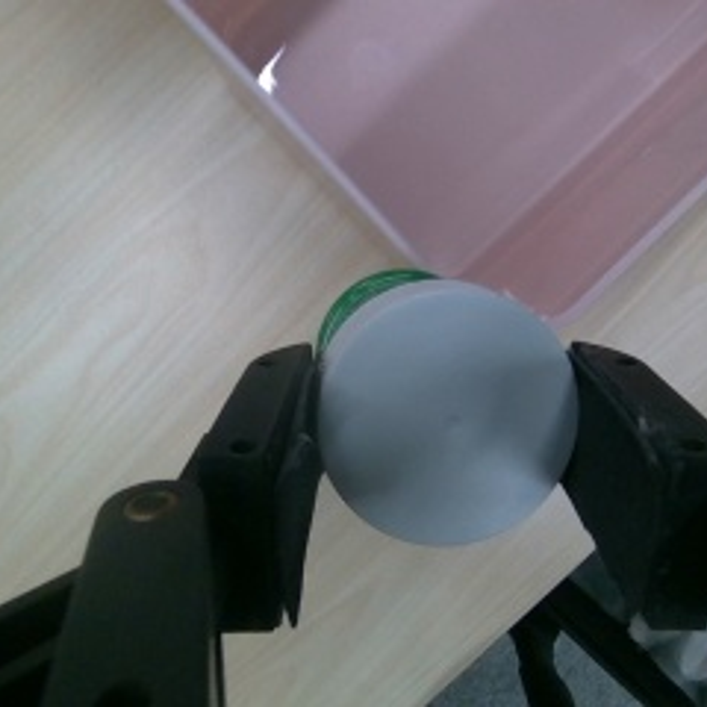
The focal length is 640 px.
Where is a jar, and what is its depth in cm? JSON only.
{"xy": [443, 410], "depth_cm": 9.3}
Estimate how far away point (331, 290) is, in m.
0.294
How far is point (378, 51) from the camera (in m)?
0.277
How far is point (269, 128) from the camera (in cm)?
27.7
